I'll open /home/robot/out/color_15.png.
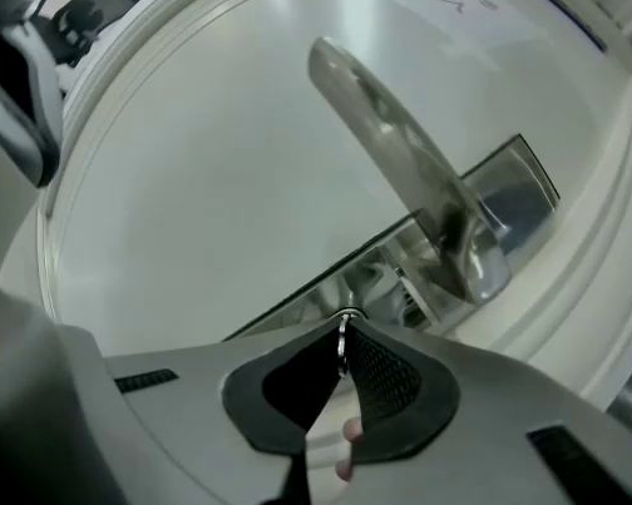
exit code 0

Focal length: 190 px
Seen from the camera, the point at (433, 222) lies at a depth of 6 cm.
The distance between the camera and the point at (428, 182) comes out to 5 cm.
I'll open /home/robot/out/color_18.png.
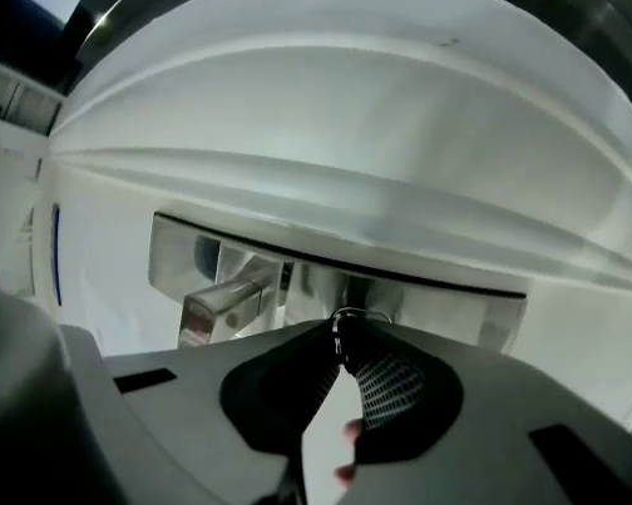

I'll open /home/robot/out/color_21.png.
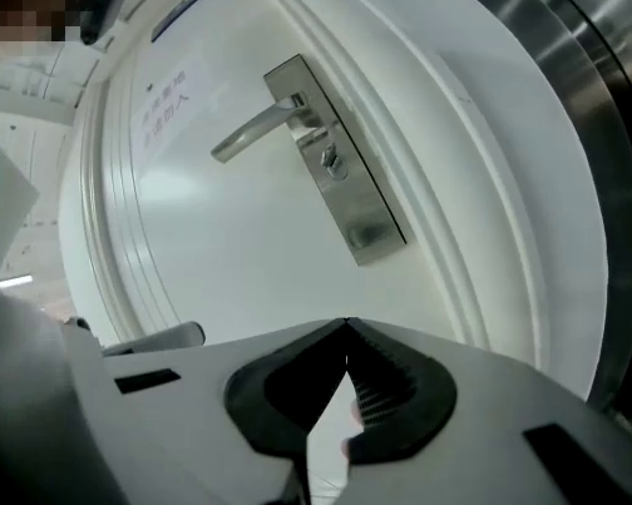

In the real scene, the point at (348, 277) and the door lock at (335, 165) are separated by 15 cm, point to point.
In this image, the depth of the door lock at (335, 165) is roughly 22 cm.
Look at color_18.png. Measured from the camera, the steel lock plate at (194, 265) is 14 cm away.
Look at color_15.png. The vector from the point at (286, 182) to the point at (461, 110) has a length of 15 cm.
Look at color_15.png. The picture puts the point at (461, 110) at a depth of 9 cm.
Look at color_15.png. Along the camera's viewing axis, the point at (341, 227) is 12 cm out.
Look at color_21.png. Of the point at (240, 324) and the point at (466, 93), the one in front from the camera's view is the point at (466, 93).
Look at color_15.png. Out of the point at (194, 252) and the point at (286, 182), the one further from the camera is the point at (194, 252).
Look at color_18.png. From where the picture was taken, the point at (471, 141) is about 6 cm away.
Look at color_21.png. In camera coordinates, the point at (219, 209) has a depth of 30 cm.
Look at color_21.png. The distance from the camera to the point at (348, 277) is 25 cm.
